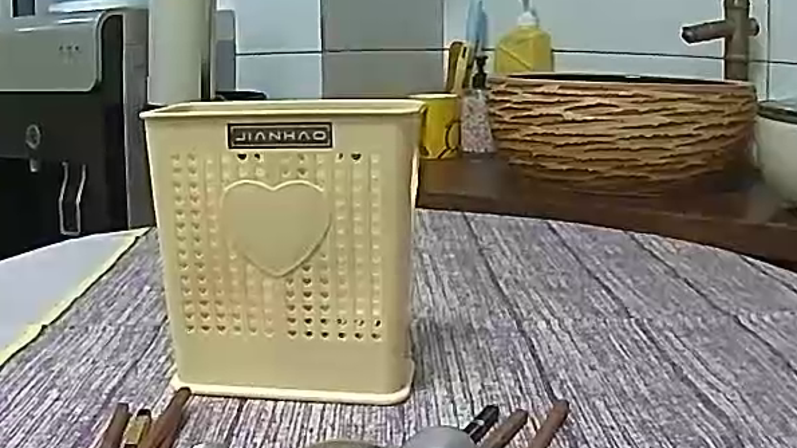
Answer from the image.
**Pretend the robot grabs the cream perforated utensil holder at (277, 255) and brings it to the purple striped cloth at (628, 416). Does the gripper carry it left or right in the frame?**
right

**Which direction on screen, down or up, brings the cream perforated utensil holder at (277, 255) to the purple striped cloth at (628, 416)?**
down

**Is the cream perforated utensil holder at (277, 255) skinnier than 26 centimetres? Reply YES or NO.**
YES

